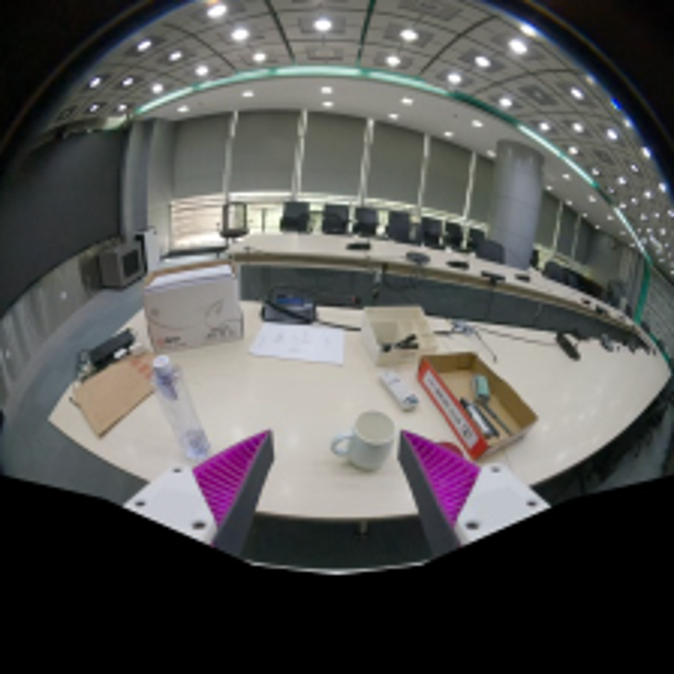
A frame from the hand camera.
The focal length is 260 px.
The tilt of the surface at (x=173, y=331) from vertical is 1°.
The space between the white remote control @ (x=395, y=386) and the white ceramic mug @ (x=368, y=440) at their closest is 14.1 cm.
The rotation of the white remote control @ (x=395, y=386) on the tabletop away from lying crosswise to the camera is 69°.
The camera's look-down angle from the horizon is 31°.
